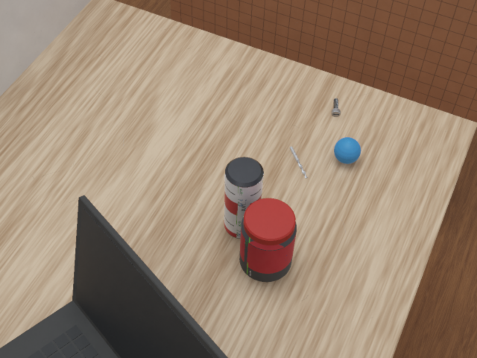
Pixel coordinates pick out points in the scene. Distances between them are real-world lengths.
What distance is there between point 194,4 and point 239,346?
1.03 metres

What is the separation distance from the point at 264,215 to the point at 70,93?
18.55 inches

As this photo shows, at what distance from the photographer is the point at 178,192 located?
114.7cm

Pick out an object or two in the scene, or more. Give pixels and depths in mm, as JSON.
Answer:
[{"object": "jar", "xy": [267, 239], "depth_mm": 968}]

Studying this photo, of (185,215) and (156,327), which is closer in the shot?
(156,327)

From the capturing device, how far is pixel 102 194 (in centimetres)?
114.1

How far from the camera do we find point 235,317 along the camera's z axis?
1018mm

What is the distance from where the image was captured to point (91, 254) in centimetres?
90.8

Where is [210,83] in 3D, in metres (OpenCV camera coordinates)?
(-0.049, -0.168, 1.296)

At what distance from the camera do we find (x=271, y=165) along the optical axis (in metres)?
1.18

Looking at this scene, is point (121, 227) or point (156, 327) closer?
point (156, 327)

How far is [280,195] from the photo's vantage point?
1148 millimetres

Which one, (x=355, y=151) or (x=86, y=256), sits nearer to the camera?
(x=86, y=256)

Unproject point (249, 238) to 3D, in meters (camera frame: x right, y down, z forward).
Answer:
(0.014, 0.079, 0.987)

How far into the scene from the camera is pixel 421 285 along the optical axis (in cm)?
193.7

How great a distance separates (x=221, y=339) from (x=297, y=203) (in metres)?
0.26

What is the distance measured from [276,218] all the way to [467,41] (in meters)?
0.76

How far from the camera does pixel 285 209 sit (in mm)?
997
